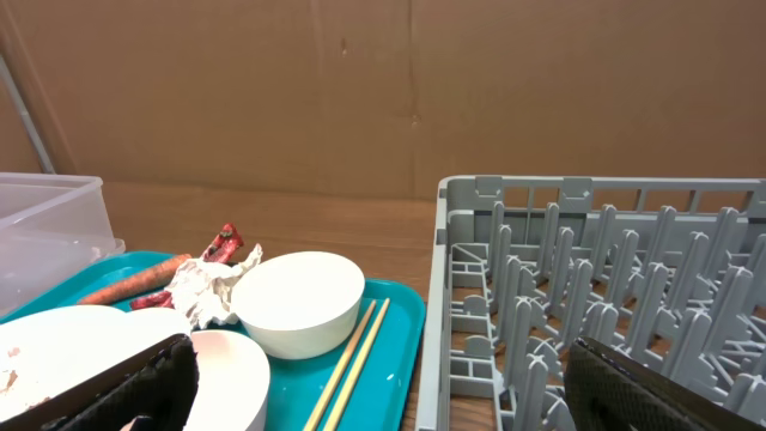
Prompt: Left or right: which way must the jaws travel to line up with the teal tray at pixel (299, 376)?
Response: Left

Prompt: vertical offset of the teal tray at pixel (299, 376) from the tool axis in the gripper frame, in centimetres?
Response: Down 18.1 centimeters

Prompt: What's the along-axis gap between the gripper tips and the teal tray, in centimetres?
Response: 16.1 centimeters

